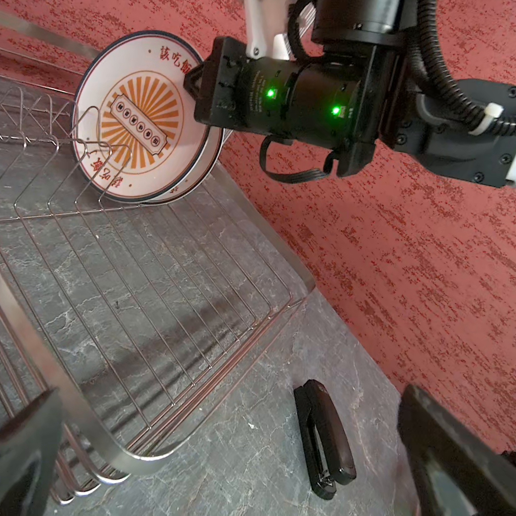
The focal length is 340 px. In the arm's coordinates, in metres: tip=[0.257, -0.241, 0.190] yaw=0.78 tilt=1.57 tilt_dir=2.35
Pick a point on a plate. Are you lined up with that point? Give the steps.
Plate: pixel (139, 134)
Where the gripper would land if lowered vertically: below the image
Gap right in the image ≈ -0.071 m
Gap up in the image ≈ 0.333 m
Image right, in the arm's axes = (cos(yaw), sin(yaw)) = (cos(0.78), sin(0.78)) = (0.711, 0.703)
Image up, in the arm's axes = (-sin(yaw), cos(yaw)) = (-0.703, 0.711)
Move = gap right * image right + gap up * image up = -0.071 * (0.711, 0.703) + 0.333 * (-0.703, 0.711) = (-0.285, 0.187) m
New position = tip + move = (0.257, -0.241) + (-0.285, 0.187) = (-0.028, -0.054) m
Length of the move = sqrt((-0.285)^2 + 0.187^2) = 0.341 m
Lined up (within 0.02 m)? 0.341 >= 0.02, so no
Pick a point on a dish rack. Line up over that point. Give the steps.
Dish rack: pixel (129, 306)
Where the gripper would land if lowered vertically: below the image
Gap right in the image ≈ 0.011 m
Gap up in the image ≈ 0.206 m
Image right, in the arm's axes = (cos(yaw), sin(yaw)) = (cos(0.78), sin(0.78)) = (0.711, 0.703)
Image up, in the arm's axes = (-sin(yaw), cos(yaw)) = (-0.703, 0.711)
Move = gap right * image right + gap up * image up = 0.011 * (0.711, 0.703) + 0.206 * (-0.703, 0.711) = (-0.137, 0.154) m
New position = tip + move = (0.257, -0.241) + (-0.137, 0.154) = (0.120, -0.087) m
Length of the move = sqrt((-0.137)^2 + 0.154^2) = 0.206 m
Lined up before moving (within 0.02 m)? 0.206 >= 0.02, so no
